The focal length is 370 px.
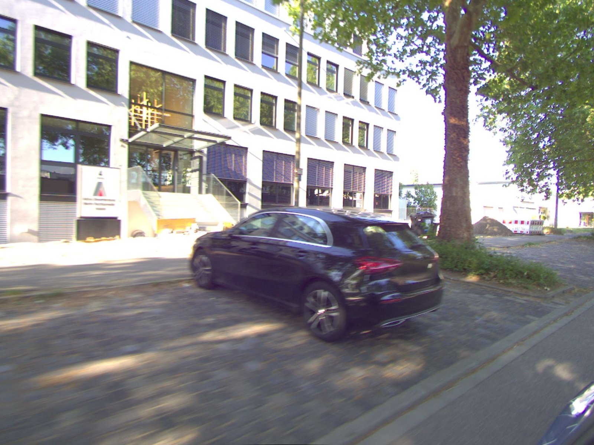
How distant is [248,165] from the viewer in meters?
20.7

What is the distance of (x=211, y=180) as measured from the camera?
17194 mm

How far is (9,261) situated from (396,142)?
27857 mm

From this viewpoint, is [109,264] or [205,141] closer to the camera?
[109,264]

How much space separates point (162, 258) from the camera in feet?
26.0

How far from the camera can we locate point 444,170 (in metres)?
9.10

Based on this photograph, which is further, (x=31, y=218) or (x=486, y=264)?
(x=31, y=218)

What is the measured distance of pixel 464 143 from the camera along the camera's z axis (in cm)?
882

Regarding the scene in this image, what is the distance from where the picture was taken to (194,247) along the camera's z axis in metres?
6.32

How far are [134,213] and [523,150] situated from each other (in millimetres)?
23266

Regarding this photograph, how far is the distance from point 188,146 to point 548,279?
1540 cm

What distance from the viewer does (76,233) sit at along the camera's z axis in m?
11.4

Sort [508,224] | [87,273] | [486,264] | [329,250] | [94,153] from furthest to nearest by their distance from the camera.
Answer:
[508,224] → [94,153] → [486,264] → [87,273] → [329,250]

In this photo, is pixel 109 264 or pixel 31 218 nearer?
pixel 109 264

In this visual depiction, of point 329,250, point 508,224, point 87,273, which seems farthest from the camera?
point 508,224

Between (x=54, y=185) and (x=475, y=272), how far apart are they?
15.3 metres

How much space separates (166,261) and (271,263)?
3.76 m

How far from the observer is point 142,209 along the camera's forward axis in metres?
16.8

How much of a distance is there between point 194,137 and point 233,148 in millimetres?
4388

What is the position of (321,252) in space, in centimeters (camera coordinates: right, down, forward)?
(28, 33, 417)

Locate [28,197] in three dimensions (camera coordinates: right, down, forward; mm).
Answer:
(-10332, -945, 13869)

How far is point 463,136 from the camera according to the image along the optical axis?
882cm

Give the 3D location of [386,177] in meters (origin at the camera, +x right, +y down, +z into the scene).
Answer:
(7.15, -3.44, 29.66)
